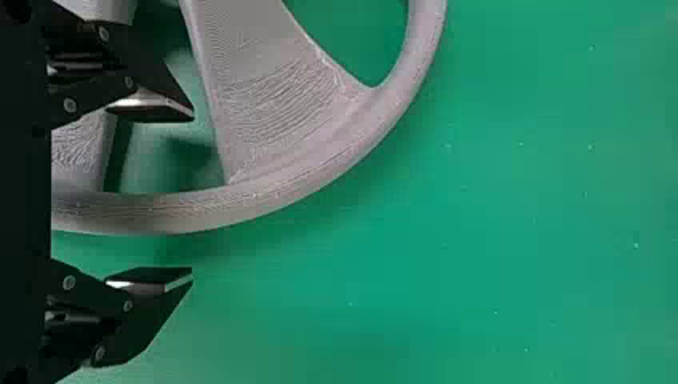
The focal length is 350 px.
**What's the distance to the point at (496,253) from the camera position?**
23.2 cm

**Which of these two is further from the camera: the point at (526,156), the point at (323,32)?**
the point at (526,156)

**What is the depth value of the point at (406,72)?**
18.8 cm

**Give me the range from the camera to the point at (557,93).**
26.2 cm

